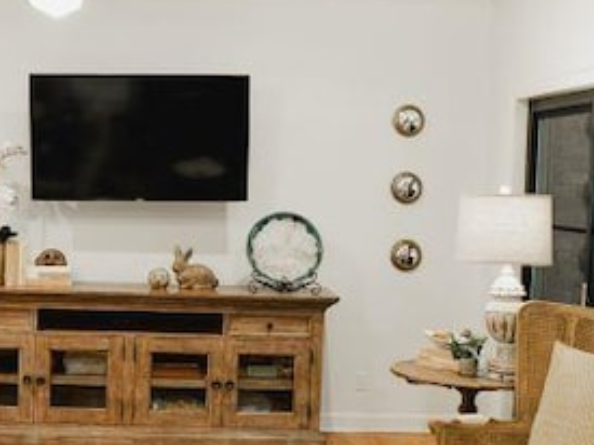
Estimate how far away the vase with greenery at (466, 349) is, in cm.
446.5
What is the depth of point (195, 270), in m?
5.629
